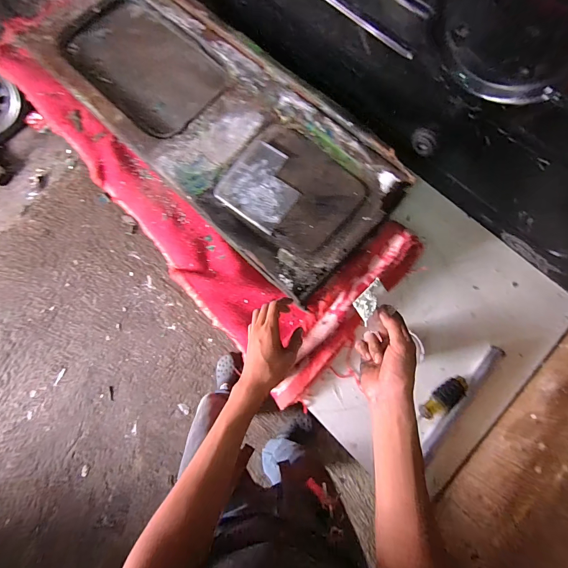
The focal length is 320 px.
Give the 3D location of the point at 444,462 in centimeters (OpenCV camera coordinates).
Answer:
(30.1, 33.1, 65.8)

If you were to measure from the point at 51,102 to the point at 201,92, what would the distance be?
433 millimetres

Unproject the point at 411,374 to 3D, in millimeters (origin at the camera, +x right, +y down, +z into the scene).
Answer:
(163, 114, 438)

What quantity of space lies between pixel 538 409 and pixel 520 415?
34 millimetres

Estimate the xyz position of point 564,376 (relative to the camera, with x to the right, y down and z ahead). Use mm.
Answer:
(500, 161, 620)

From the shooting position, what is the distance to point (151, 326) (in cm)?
137.4

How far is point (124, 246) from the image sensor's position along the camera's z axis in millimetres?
1415

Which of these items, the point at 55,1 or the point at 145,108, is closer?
the point at 145,108

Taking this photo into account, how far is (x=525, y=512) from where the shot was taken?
0.493 metres

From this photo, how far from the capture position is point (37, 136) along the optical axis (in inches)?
63.15

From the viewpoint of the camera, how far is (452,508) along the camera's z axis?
0.591 metres

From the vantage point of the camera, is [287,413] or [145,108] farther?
[287,413]

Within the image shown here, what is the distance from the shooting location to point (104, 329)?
1369 mm

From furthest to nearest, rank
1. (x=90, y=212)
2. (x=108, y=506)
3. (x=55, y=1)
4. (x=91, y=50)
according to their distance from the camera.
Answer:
1. (x=90, y=212)
2. (x=108, y=506)
3. (x=55, y=1)
4. (x=91, y=50)

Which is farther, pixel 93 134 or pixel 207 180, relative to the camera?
pixel 93 134

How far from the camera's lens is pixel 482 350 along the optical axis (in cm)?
70.1

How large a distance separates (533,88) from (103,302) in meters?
1.522

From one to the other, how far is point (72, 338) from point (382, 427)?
4.538ft

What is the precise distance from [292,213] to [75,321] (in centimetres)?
118.8

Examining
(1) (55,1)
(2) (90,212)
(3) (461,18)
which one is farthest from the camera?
(2) (90,212)

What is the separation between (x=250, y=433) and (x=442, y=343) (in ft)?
2.834

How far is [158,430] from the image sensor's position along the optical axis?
1.304 metres

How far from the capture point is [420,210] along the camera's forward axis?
2.421ft
